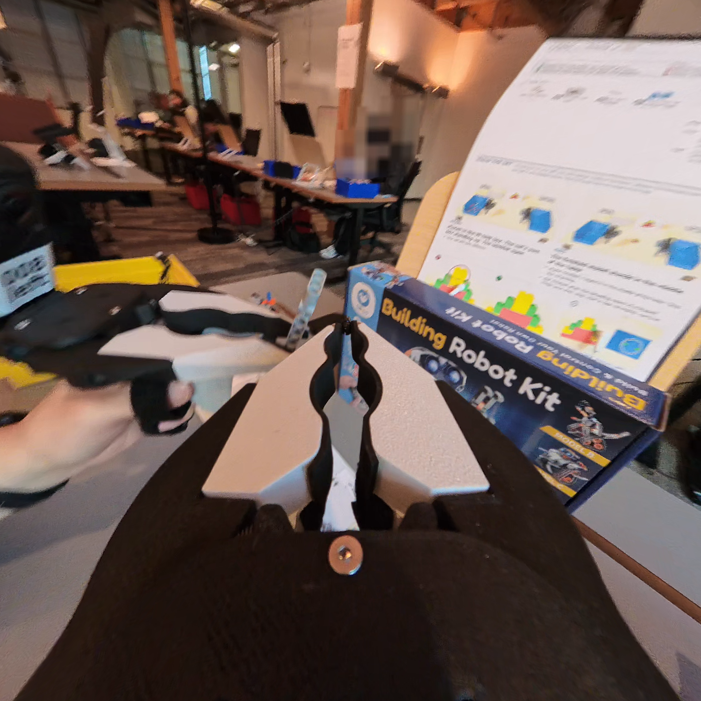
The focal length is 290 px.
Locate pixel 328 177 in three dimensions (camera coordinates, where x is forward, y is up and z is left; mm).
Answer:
(2588, 1521, 198)

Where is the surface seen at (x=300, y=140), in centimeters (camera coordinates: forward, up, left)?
(227.2, 162.3, 38.5)

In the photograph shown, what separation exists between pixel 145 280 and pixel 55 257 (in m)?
1.46

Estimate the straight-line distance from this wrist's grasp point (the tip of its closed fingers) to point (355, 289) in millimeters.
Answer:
238

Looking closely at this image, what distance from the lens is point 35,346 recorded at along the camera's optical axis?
0.499 feet

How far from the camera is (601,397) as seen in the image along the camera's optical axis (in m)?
0.22

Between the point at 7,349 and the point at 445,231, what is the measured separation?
0.43 metres

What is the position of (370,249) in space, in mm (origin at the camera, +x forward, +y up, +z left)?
(3294, 1135, -227)

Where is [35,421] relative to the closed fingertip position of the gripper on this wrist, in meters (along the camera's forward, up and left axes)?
(0.027, -0.056, 0.191)

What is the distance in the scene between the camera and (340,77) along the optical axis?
2.96 m

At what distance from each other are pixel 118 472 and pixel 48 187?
1.45m

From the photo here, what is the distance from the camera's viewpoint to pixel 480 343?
10.80 inches

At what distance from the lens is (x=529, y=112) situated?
35.7 cm

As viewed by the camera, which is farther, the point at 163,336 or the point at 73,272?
the point at 73,272

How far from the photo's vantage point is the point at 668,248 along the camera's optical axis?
29.2 centimetres

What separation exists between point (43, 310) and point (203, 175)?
4758mm

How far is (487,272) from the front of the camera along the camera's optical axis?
1.260ft

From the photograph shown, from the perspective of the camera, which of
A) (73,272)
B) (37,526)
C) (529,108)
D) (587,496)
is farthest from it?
(73,272)

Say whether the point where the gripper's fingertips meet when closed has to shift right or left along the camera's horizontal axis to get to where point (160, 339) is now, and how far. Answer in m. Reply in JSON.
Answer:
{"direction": "left", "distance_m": 0.104}

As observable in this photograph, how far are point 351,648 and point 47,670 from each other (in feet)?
0.14

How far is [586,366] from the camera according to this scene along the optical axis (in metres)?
0.25

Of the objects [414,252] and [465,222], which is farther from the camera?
[414,252]

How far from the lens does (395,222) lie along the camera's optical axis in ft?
9.80

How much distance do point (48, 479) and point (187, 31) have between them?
3.43 meters

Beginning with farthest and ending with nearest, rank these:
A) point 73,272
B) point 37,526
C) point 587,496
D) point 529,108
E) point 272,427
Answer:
point 73,272
point 529,108
point 37,526
point 587,496
point 272,427

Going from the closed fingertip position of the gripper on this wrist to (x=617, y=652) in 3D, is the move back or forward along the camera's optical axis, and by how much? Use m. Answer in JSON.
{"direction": "back", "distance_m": 0.110}

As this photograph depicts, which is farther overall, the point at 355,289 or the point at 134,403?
the point at 355,289
